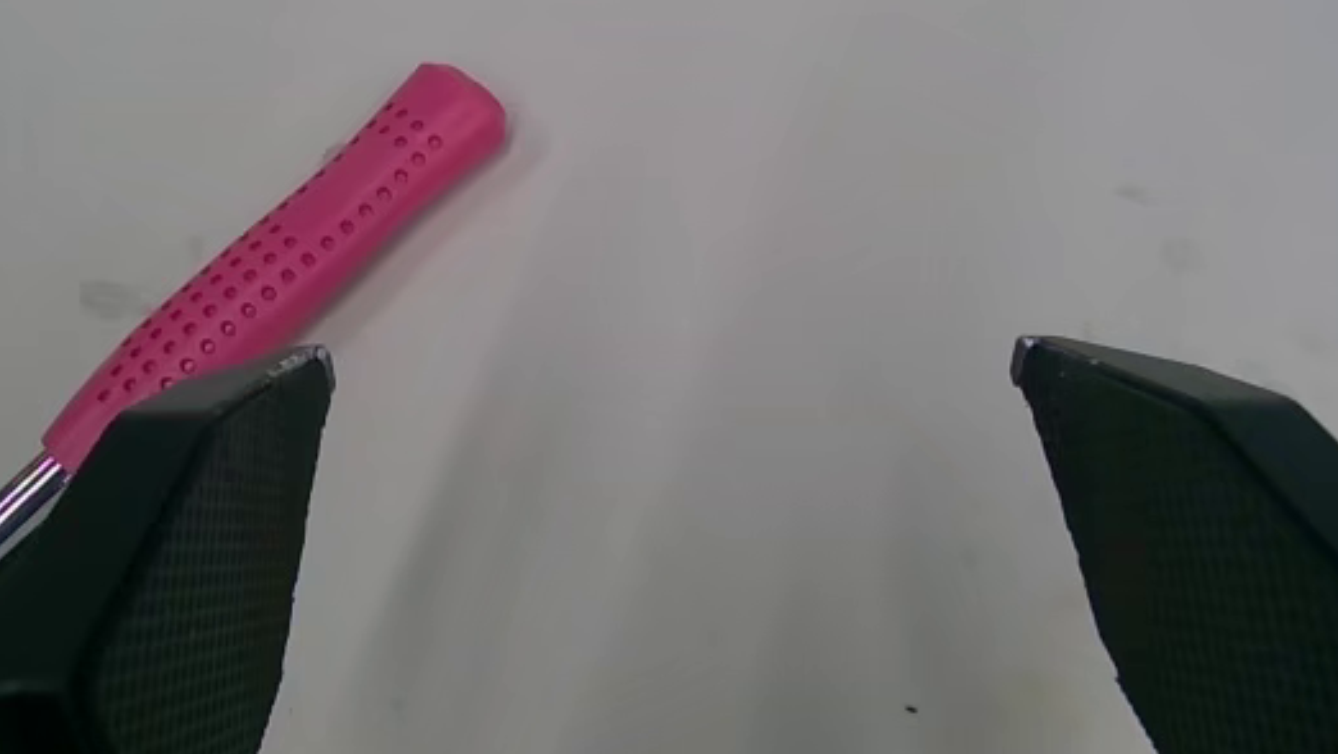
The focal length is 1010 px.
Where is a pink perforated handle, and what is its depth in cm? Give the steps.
Pixel: (437, 129)
Opposite edges: (239, 240), (312, 319)
Size in pixels = sqrt((312 - 239)^2 + (319 - 240)^2) = 108 px
Physical size: about 1.9 cm
Depth = focal length * physical size / size in pixels = 1010 * 1.9 / 108 = 17.8 cm
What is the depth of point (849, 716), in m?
0.141
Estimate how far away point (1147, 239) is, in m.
0.174
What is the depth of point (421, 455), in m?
0.170
